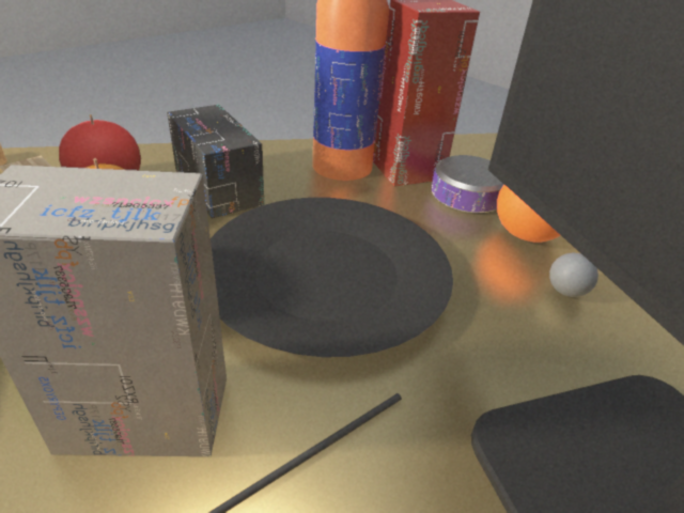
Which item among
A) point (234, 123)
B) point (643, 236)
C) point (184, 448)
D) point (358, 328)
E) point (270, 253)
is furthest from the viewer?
point (234, 123)

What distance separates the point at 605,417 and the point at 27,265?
0.356 m

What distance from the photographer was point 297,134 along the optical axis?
8.095ft

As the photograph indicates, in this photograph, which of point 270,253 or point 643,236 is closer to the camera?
point 643,236

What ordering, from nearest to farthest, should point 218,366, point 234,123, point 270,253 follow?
point 218,366 → point 270,253 → point 234,123

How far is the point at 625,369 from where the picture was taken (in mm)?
390

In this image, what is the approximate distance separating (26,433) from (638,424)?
400 mm

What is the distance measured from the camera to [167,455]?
30.8 cm

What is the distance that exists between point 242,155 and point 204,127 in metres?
0.062

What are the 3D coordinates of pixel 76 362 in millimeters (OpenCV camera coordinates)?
(-136, 54, 255)

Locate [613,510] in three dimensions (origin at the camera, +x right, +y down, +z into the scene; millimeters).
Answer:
(158, 147, 289)

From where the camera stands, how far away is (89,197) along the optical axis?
0.233m

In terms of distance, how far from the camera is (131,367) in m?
0.258

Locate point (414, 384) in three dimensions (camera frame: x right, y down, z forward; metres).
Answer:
(0.053, 0.093, 0.365)

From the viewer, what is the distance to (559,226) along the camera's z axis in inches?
13.19

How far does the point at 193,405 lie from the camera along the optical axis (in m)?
0.278

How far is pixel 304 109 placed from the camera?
2732 mm

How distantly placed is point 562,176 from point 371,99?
11.18 inches

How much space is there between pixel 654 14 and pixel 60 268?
30.8cm

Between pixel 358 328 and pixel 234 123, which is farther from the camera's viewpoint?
pixel 234 123

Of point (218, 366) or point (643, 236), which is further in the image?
point (218, 366)

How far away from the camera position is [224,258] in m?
0.450

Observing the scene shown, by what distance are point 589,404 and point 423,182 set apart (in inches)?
13.22
